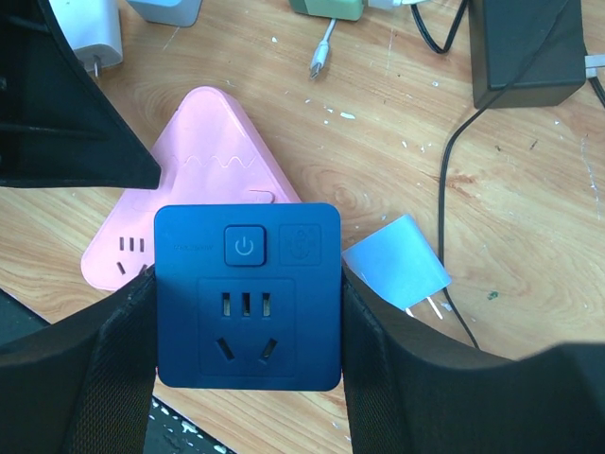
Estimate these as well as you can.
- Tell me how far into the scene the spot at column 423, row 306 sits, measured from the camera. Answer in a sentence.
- The distance from the camera to the spot at column 423, row 306 is 9.3 inches.
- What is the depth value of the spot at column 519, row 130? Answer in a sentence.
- Looking through the camera, the spot at column 519, row 130 is about 9.4 inches away.
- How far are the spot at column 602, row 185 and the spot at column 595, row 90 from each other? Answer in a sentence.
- The distance separating the spot at column 602, row 185 and the spot at column 595, row 90 is roughly 2.1 inches.
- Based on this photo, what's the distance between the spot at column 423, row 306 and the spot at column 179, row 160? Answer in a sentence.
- The vector from the spot at column 423, row 306 to the spot at column 179, row 160 has a length of 6.3 inches.
